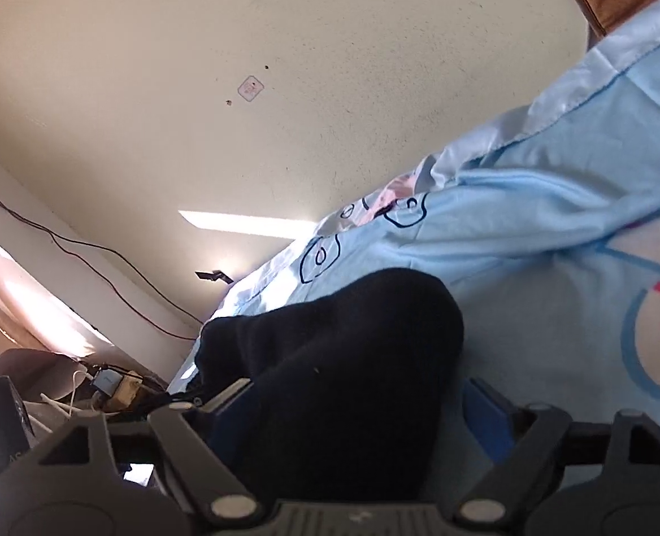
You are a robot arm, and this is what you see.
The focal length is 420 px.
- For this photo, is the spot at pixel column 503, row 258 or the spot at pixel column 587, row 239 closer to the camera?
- The spot at pixel column 587, row 239
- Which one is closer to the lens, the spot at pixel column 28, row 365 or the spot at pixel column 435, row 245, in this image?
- The spot at pixel column 435, row 245
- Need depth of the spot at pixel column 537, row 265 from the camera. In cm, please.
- 19.4 centimetres
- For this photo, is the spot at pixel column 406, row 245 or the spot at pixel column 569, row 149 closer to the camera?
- The spot at pixel column 569, row 149
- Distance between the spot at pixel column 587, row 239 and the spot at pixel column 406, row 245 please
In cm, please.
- 16.0 centimetres
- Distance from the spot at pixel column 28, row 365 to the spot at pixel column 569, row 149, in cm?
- 95.7 centimetres
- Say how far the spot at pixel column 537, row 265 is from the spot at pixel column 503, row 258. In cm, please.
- 2.8 centimetres
